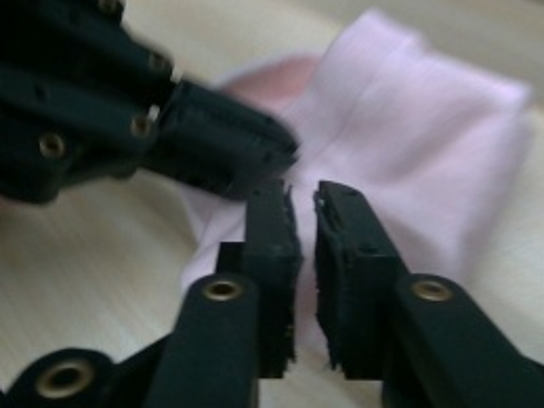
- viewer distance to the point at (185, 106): 12 centimetres
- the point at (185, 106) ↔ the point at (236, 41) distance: 8 centimetres
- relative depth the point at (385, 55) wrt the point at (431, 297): 5 centimetres
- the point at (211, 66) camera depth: 19 centimetres
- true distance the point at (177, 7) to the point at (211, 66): 4 centimetres
